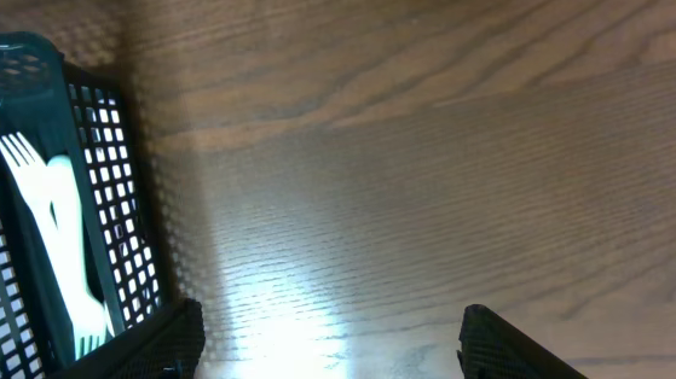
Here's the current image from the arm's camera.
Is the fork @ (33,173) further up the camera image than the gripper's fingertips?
Yes.
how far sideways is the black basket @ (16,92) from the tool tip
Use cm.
Left: 22.3 centimeters.
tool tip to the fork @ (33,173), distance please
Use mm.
295 millimeters.
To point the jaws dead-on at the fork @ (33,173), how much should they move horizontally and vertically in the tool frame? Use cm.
Left: 22.0 centimeters and down: 3.7 centimeters.
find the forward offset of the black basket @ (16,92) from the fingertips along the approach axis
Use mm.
206 millimeters.
